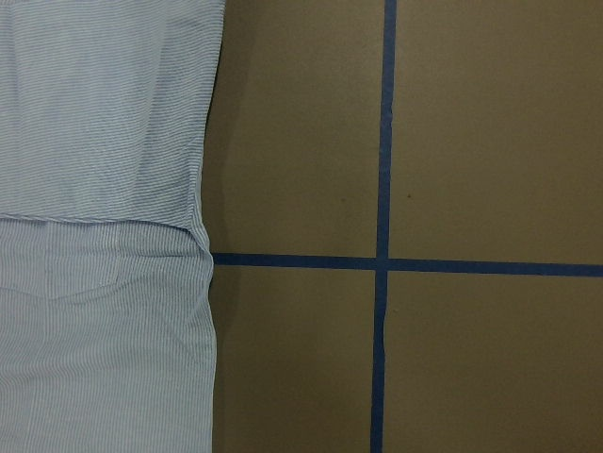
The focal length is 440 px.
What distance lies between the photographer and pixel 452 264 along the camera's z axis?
35.7 centimetres

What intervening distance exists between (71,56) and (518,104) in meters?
0.378

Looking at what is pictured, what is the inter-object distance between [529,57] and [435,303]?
0.221m

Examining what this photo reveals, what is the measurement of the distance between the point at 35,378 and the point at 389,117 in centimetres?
35.9

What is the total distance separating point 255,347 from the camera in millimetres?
355

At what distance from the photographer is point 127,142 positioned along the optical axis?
1.189 feet

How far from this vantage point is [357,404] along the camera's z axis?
351 millimetres

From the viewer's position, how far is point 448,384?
0.351 metres

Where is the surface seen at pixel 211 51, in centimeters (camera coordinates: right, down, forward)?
(-7.4, -14.1, 35.4)

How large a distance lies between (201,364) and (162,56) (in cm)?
25.5

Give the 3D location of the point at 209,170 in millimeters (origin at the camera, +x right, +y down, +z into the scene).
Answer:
(-78, -46, 364)

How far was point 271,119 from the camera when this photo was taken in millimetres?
366

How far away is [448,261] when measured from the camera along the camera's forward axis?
1.171ft

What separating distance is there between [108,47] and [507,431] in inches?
17.91

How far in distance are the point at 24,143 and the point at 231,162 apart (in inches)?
6.83

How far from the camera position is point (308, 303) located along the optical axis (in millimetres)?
357

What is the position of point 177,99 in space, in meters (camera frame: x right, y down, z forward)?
(-0.103, -0.103, 0.358)

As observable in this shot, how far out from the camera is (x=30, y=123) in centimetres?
36.3
